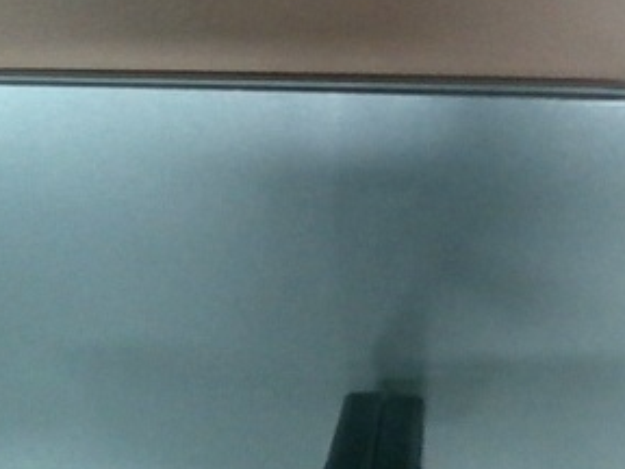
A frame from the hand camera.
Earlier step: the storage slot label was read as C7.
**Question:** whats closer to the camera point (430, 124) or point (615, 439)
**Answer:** point (430, 124)

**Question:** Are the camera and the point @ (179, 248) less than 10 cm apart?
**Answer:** no

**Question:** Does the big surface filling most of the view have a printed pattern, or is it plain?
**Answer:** plain, with soft shading

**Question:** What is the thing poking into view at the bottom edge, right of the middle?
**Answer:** likely part of the gripper

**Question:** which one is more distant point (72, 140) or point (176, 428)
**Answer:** point (176, 428)

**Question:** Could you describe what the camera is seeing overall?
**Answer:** The view is a blurry close-up, mostly filled by a smooth grey-blue surface with soft shading. A brownish band runs across the top, separated from it by a thin dark edge. A dark shape, likely part of the gripper, reaches in from below.

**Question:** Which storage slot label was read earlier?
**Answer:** C7

